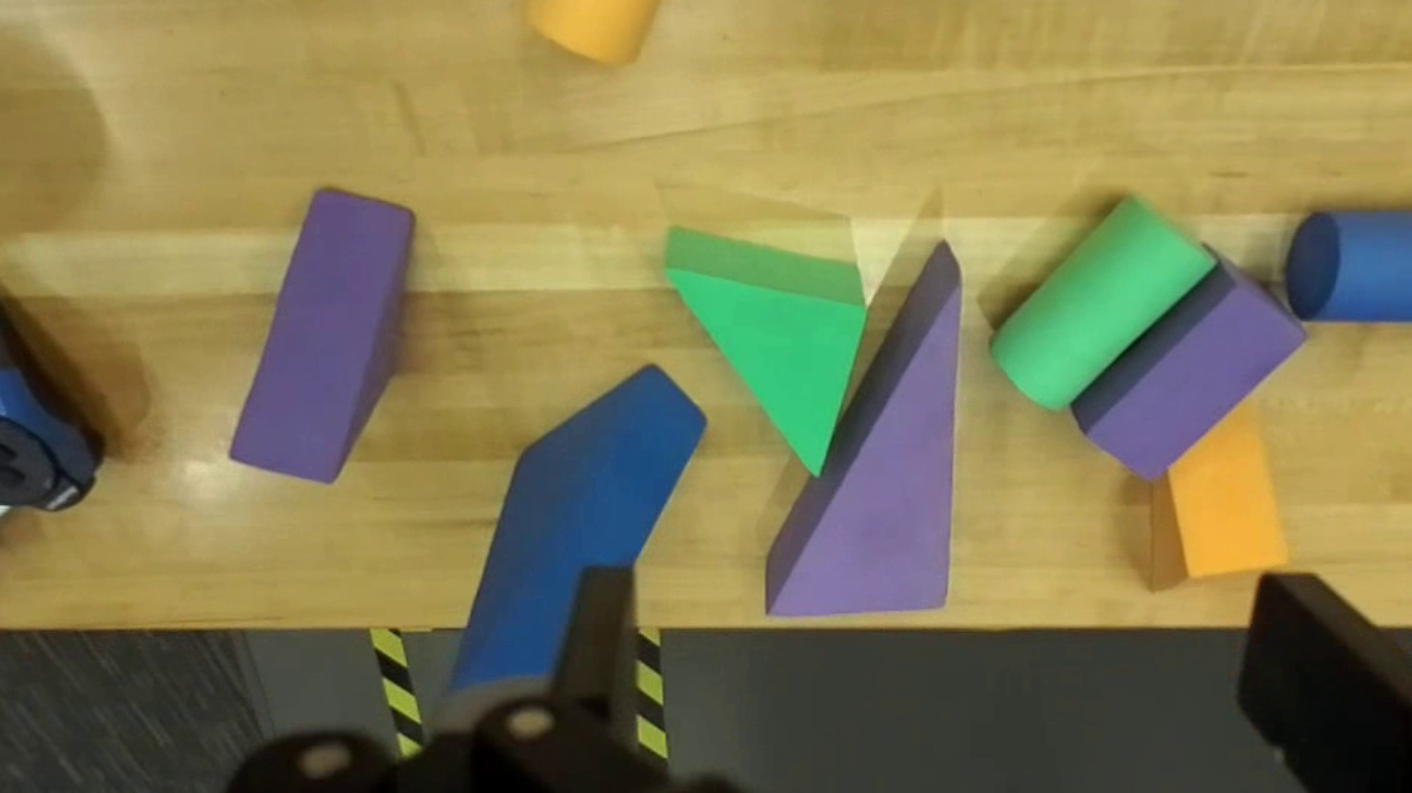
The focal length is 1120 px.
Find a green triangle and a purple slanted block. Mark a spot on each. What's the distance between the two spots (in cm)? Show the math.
Green triangle: pixel (782, 332), depth ≈ 39.5 cm
Purple slanted block: pixel (335, 320), depth ≈ 39.7 cm
Difference across the image ≈ 15.8 cm
Depth difference = 39.7 − 39.5 = 0.2 cm
Straight-line distance = √(difference across the image² + depth difference²) = √(15.8² + 0.2²) = 15.8 cm
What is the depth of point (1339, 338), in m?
0.435
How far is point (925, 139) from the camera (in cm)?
39.3
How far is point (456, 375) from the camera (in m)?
0.451
